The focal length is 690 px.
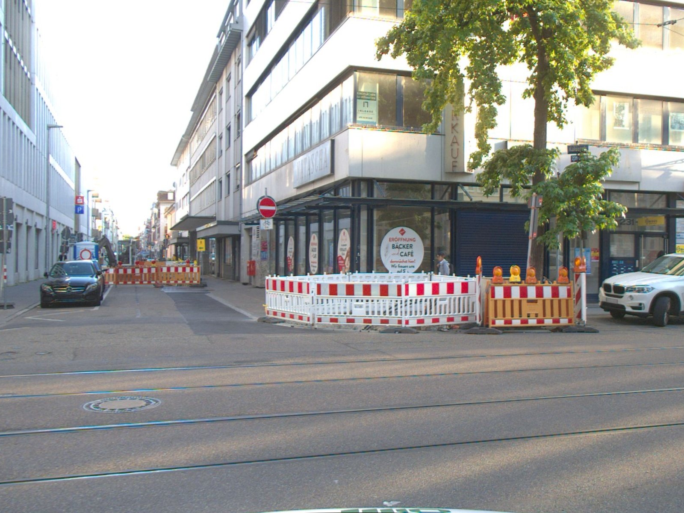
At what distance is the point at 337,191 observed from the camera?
73.4ft

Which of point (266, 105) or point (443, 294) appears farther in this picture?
point (266, 105)

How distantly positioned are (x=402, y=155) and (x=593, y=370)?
38.3 feet

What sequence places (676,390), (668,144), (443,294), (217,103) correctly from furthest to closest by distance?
(217,103)
(668,144)
(443,294)
(676,390)

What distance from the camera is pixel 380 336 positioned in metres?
14.1

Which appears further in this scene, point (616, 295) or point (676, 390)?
point (616, 295)

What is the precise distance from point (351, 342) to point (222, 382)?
173 inches

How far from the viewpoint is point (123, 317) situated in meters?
18.4

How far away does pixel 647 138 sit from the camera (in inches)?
927

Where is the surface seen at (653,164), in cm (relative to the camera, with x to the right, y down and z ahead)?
(1038, -292, 2275)

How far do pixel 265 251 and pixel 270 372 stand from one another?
2380 cm

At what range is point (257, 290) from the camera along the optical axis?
31158mm

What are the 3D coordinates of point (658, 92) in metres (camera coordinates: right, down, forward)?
(10.59, -5.24, 22.83)

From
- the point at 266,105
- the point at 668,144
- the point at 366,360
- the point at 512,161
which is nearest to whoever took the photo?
the point at 366,360

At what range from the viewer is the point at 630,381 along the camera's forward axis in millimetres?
8578

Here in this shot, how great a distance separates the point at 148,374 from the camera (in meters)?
9.17

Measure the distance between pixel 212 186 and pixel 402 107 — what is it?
3201cm

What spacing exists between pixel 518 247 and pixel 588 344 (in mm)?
9850

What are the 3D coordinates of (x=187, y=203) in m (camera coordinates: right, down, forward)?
(-17.84, -5.82, 79.94)

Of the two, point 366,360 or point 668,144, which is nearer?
point 366,360

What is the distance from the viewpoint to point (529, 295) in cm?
1536

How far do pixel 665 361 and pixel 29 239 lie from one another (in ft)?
127

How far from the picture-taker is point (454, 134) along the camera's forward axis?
20463 millimetres
